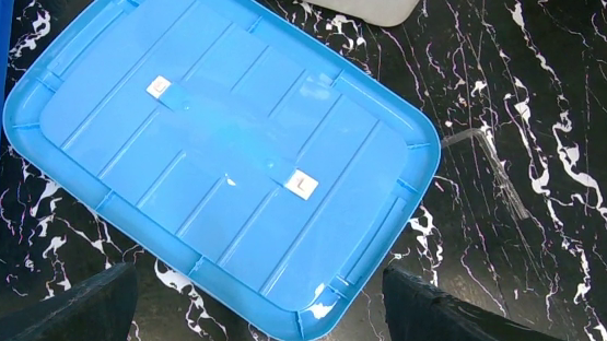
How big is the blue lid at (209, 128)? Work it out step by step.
True size ≈ 34.4 cm
Edges: (67, 29), (387, 253)
Apparent size = sqrt((387 - 67)^2 + (253 - 29)^2) = 391 px
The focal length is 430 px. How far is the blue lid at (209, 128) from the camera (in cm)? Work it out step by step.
Depth = focal length * true size / apparent size = 430 * 34.4 / 391 = 37.8 cm
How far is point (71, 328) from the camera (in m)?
0.098
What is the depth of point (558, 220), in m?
0.387
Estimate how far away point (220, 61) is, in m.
0.391
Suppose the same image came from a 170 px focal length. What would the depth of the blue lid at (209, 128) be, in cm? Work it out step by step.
Depth = focal length * true size / apparent size = 170 * 34.4 / 391 = 15.0 cm
